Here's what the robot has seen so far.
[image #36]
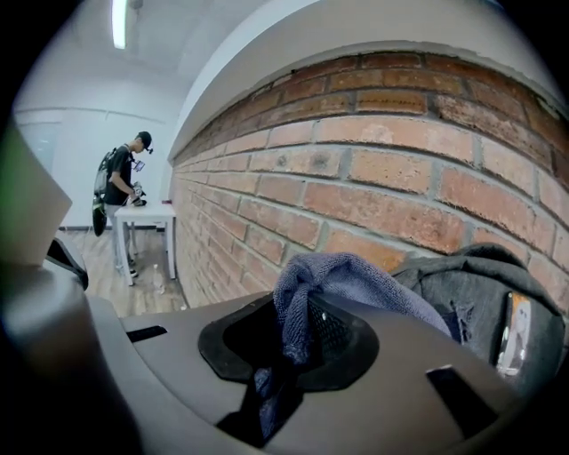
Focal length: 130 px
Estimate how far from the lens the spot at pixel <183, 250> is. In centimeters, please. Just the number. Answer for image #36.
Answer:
84.4
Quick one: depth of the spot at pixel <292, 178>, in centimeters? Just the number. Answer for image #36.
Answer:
23.4
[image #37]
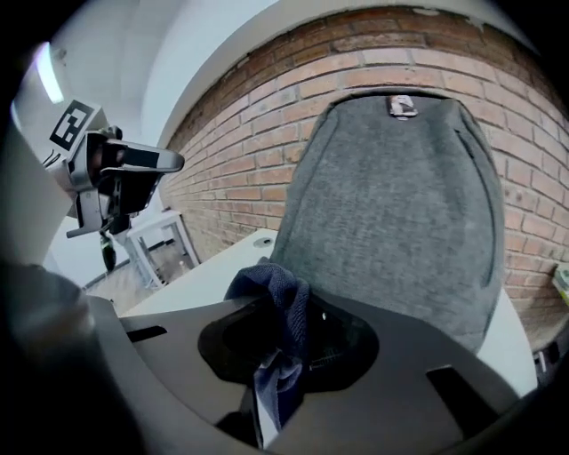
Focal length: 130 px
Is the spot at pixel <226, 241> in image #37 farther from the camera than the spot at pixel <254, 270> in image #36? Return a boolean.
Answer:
True
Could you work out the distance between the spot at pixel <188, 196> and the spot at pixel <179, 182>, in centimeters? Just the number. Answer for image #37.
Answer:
23.0
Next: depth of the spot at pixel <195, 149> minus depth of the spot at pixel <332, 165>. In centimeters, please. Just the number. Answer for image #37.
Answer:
51.3
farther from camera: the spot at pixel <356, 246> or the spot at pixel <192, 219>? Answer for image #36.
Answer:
spot at pixel <192, 219>
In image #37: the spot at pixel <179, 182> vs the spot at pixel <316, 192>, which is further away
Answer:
spot at pixel <179, 182>
